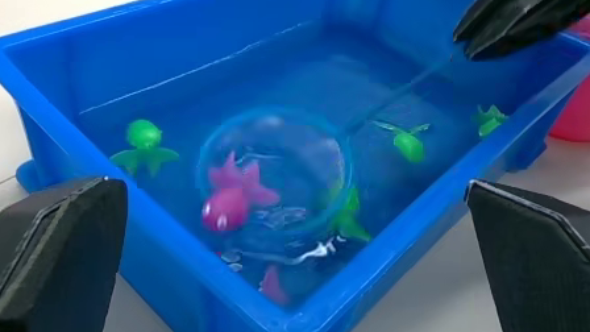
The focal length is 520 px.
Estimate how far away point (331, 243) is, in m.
0.235
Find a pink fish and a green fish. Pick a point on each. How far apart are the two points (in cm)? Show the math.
Pink fish: at (239, 190), depth ≈ 23.9 cm
Green fish: at (148, 153), depth ≈ 26.1 cm
Offset across the image ≈ 5.1 cm
Depth offset = 26.1 − 23.9 = 2.2 cm
Distance = √(offset across the image² + depth offset²) = √(5.1² + 2.2²) = 5.6 cm
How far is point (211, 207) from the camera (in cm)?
23.2
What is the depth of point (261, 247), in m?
0.228
